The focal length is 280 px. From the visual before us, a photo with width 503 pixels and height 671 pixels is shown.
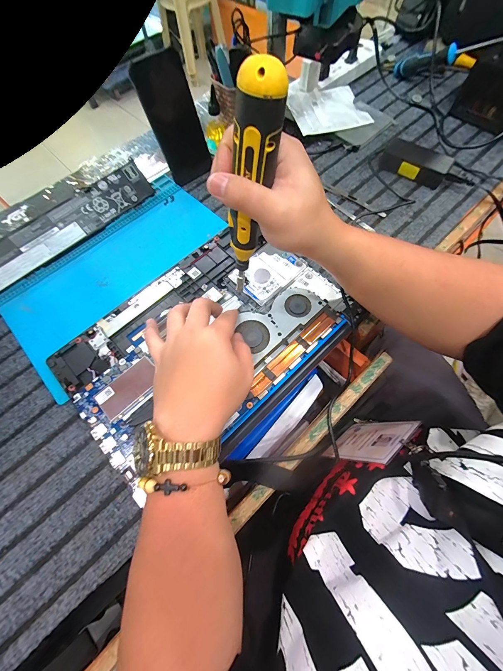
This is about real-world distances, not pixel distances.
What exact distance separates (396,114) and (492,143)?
0.18m

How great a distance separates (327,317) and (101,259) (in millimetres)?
360

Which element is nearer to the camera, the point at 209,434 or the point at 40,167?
the point at 209,434

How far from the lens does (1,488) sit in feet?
1.04

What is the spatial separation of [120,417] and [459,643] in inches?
13.28

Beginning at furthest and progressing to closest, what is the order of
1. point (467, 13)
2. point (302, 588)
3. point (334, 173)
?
point (467, 13) > point (334, 173) > point (302, 588)

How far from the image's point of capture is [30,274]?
43.6 centimetres

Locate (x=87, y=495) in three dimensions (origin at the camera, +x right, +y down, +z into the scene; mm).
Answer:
(-182, 178, 308)

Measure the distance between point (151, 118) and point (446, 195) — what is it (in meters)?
0.49

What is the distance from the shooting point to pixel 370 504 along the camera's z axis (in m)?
0.31

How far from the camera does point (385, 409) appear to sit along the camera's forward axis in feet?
1.62

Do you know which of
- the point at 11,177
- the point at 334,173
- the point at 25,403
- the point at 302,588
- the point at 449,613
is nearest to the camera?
the point at 449,613

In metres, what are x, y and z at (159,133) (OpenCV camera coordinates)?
(-0.148, -0.326, 0.447)

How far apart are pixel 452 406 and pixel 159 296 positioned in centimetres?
50.4

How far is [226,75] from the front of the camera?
1.421ft

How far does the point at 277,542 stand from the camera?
1.422 ft

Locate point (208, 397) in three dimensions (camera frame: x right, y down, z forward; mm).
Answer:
(-38, 55, 248)

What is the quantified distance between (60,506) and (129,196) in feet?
1.49

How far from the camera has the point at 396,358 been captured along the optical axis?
532 millimetres

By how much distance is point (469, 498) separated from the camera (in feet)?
0.75

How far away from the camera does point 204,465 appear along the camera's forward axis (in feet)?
0.76

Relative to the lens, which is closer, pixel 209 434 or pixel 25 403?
pixel 209 434

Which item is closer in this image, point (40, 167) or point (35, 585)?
point (35, 585)
